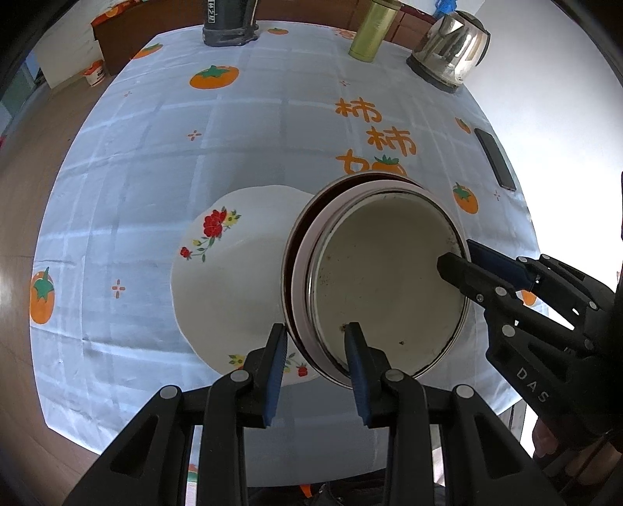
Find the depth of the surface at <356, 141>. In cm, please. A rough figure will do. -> I'd estimate 30 centimetres.
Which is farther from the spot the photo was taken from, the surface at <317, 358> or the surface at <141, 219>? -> It's the surface at <141, 219>.
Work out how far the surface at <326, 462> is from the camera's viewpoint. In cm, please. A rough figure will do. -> Looks like 21 centimetres.
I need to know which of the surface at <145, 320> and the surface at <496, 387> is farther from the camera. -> The surface at <496, 387> is more distant.
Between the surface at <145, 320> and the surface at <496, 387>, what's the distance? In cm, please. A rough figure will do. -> It comes to 50 centimetres.
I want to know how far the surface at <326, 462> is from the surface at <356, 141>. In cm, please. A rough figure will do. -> It's about 42 centimetres.
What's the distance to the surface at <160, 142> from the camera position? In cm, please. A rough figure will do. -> Somewhere near 25 centimetres.
